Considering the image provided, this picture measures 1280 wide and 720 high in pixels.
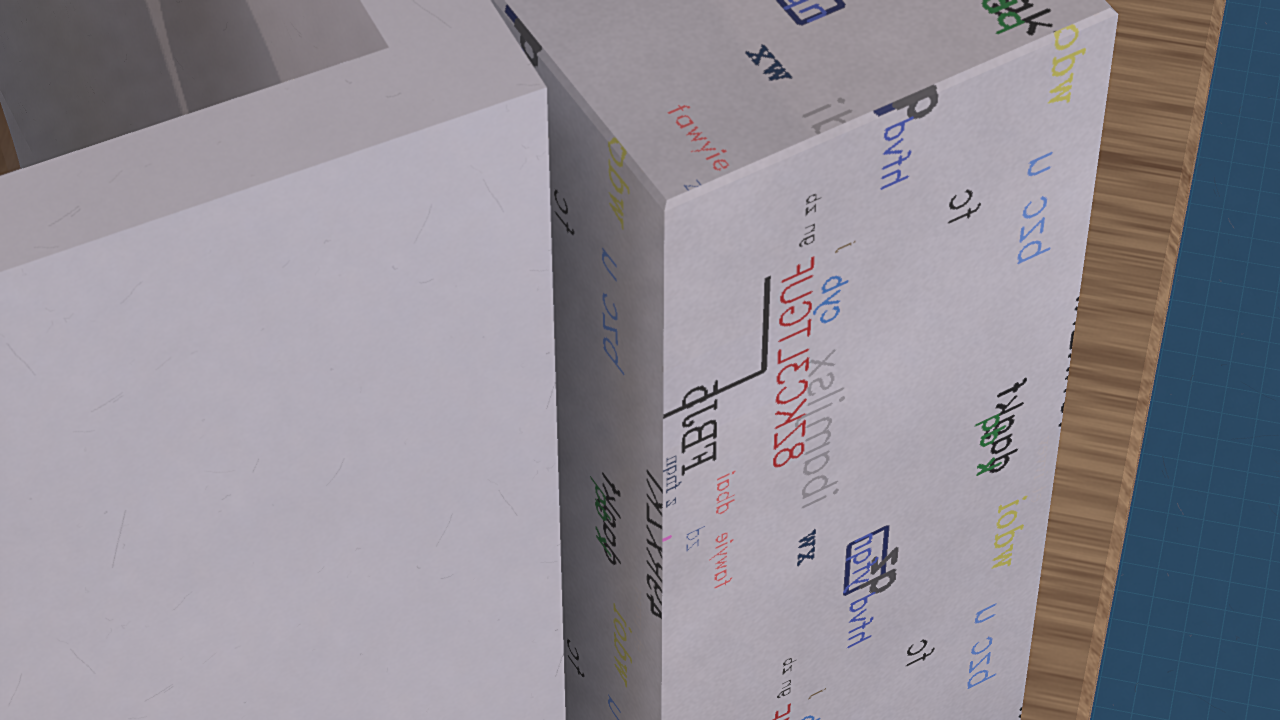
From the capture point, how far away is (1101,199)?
0.704 meters

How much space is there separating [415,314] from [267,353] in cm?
1.9

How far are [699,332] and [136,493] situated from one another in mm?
73

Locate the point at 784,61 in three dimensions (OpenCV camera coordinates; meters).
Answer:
(0.018, -0.037, 0.443)

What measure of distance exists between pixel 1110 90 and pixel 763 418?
27.3cm

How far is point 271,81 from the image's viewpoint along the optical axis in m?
0.485

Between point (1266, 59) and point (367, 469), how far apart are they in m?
1.233

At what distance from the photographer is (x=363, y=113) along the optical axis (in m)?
0.413

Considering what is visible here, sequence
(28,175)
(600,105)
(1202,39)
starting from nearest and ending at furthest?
(28,175)
(600,105)
(1202,39)

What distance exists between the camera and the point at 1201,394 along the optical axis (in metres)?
1.504

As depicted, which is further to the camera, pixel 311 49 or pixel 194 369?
pixel 311 49

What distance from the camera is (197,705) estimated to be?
471 mm

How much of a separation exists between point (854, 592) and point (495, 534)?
0.210ft

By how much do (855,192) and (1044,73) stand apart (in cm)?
2.9

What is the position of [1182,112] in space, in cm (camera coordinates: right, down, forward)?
(10.9, -5.0, 72.0)

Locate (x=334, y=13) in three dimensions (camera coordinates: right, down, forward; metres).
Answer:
(-0.037, -0.042, 0.439)

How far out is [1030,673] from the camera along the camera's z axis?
0.631 metres

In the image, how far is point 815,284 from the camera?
0.455 m

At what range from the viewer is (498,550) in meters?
0.476

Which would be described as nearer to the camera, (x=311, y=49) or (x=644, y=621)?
(x=311, y=49)

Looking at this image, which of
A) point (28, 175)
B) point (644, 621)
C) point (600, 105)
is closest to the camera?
point (28, 175)

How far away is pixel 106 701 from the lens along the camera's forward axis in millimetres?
462

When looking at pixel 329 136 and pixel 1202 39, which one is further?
pixel 1202 39
